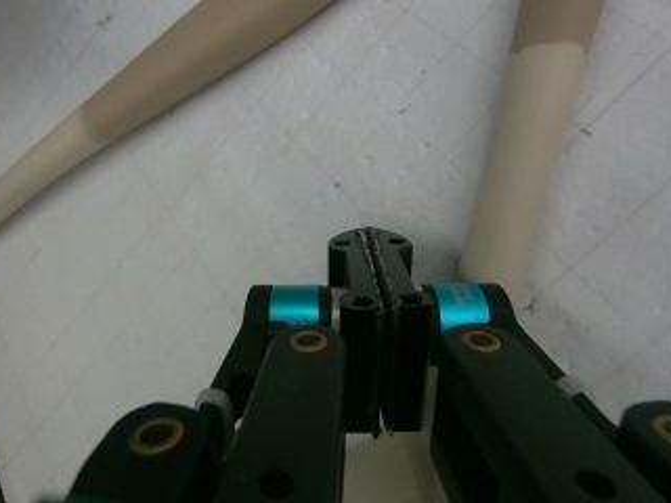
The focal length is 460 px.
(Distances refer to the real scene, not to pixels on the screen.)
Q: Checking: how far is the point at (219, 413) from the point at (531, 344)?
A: ~4.9 centimeters
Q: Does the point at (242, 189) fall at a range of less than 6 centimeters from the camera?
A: no
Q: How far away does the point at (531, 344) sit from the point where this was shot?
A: ~7.3 centimeters
